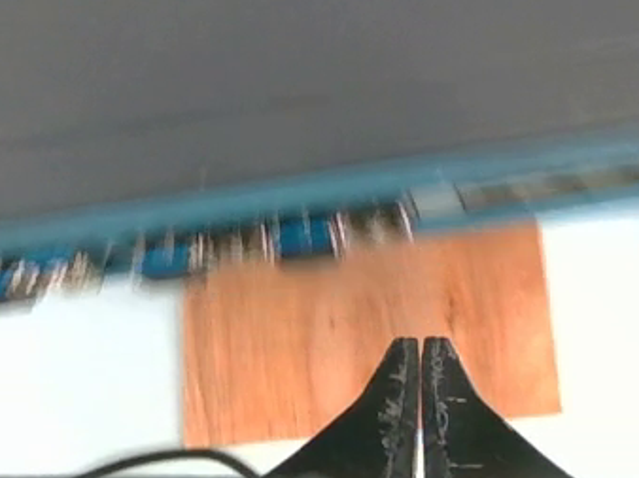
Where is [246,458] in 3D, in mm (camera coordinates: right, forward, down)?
(-42, 439, 129)

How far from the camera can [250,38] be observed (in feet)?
0.513

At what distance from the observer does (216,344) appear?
0.454 meters

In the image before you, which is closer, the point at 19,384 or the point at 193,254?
the point at 193,254

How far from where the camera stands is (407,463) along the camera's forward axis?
0.090 m

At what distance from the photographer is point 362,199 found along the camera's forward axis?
0.479 feet

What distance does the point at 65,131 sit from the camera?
0.527 feet

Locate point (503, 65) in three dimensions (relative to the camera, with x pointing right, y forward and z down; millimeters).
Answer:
(36, 143, -34)

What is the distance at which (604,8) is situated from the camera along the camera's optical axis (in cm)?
14.1

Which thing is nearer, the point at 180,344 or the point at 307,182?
the point at 307,182

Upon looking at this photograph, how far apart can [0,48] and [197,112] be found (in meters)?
0.047

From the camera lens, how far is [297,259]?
0.159 meters

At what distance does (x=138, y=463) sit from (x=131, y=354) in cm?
6.6

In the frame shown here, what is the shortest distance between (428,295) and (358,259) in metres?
0.048

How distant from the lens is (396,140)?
0.144 meters

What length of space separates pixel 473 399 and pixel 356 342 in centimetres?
33.6

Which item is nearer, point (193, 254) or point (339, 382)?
point (193, 254)

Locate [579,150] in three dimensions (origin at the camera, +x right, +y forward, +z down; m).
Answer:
(0.049, 0.136, -0.017)

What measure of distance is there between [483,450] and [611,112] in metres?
0.079

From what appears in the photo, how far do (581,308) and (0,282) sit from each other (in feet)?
1.135

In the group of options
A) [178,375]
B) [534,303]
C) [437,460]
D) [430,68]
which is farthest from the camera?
[178,375]

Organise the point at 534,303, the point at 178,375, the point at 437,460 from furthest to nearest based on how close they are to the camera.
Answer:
the point at 178,375 > the point at 534,303 > the point at 437,460

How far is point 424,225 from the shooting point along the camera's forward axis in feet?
0.586
